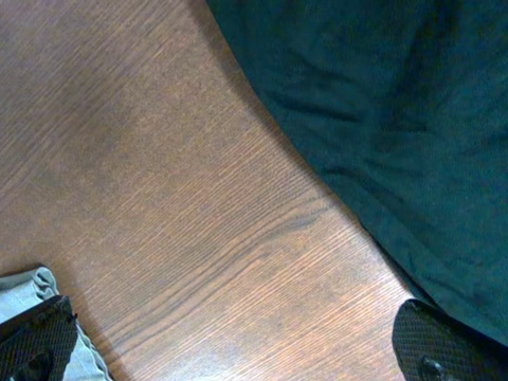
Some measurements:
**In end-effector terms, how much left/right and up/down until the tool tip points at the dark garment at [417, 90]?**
Right: 5.0 inches, then up: 1.4 inches.

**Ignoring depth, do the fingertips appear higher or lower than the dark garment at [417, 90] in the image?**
Lower.

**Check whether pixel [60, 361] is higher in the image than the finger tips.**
No.

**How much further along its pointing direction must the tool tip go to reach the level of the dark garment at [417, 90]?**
6.8 inches.

